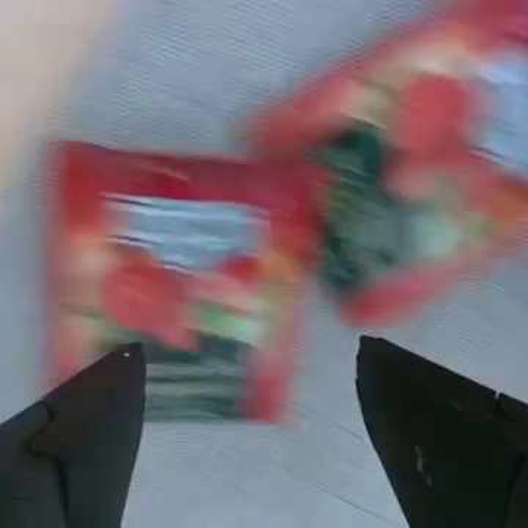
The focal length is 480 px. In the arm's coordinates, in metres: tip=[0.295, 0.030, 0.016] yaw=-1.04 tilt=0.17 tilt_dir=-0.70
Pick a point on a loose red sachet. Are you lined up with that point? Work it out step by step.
Loose red sachet: pixel (169, 299)
Where the gripper would land: (230, 320)
Offset right in the picture ≈ -0.016 m
Offset up in the picture ≈ 0.007 m
Picture right, in the arm's axes = (cos(yaw), sin(yaw)) = (cos(-1.04), sin(-1.04)) = (0.506, -0.862)
Picture up, in the arm's axes = (-sin(yaw), cos(yaw)) = (0.862, 0.506)
Move = offset right · picture right + offset up · picture up = -0.016 · (0.506, -0.862) + 0.007 · (0.862, 0.506) = (-0.002, 0.017) m
Goal = tip + move = (0.295, 0.030) + (-0.002, 0.017) = (0.293, 0.047) m
Distance to move = √((-0.002)² + 0.017²) = 0.017 m
Lined up (within 0.02 m)? 0.017 < 0.02, so yes
